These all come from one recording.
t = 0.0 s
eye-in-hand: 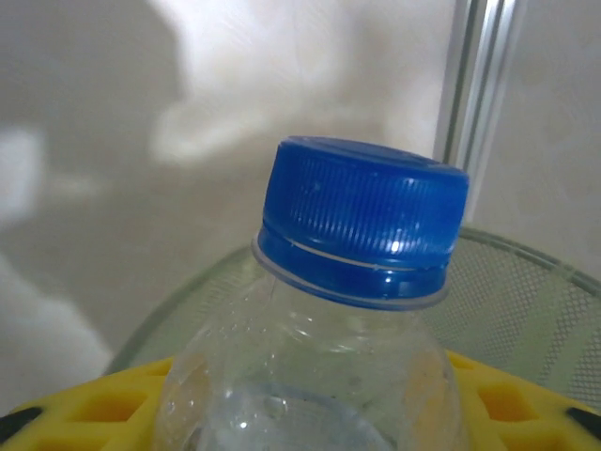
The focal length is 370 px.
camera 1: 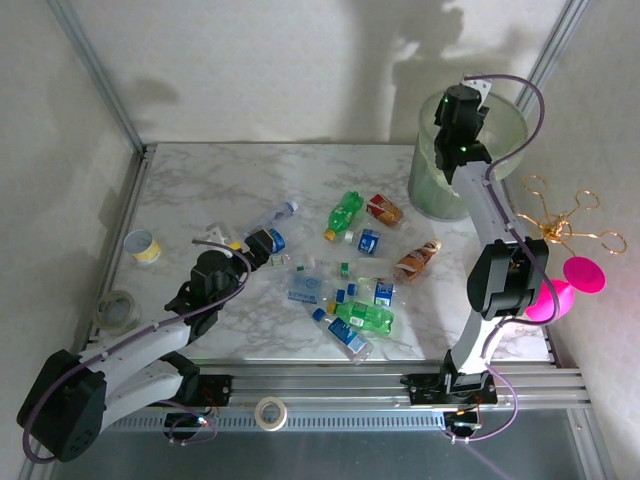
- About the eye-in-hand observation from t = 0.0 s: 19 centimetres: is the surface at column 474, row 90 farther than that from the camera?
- Yep.
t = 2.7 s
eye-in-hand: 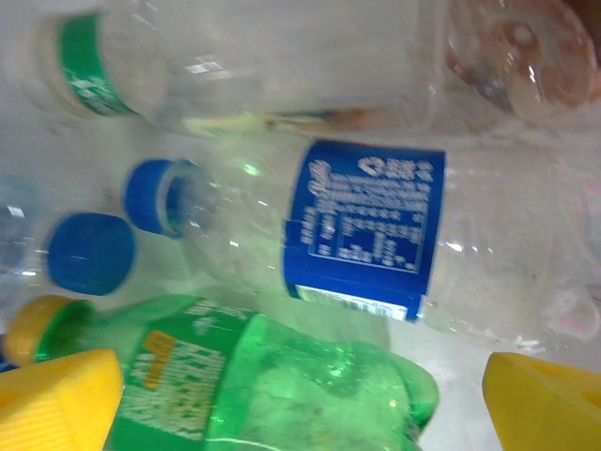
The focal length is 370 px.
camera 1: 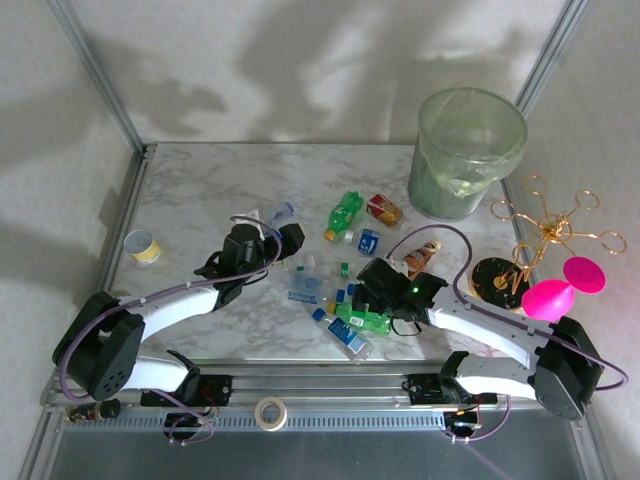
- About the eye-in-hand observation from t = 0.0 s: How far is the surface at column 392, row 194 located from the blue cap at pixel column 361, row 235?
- 1.0 centimetres.
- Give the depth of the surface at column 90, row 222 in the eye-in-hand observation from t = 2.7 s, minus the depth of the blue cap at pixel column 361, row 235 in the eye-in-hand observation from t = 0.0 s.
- 7.0 centimetres.
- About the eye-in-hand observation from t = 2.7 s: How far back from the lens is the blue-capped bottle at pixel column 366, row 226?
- 10.1 centimetres.
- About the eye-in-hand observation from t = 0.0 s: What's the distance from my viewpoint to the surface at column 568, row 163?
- 30.2 centimetres.
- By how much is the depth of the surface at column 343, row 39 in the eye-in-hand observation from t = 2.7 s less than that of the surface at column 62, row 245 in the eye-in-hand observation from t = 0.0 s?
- 11.5 centimetres.
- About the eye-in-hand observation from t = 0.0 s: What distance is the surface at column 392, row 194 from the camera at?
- 7.0 centimetres.
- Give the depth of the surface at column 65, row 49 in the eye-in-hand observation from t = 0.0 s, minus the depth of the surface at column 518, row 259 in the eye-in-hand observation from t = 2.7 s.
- 11.3 centimetres.
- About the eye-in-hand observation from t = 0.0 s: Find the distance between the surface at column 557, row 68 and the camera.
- 28.7 centimetres.
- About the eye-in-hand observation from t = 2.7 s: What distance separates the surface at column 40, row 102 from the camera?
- 14.9 centimetres.
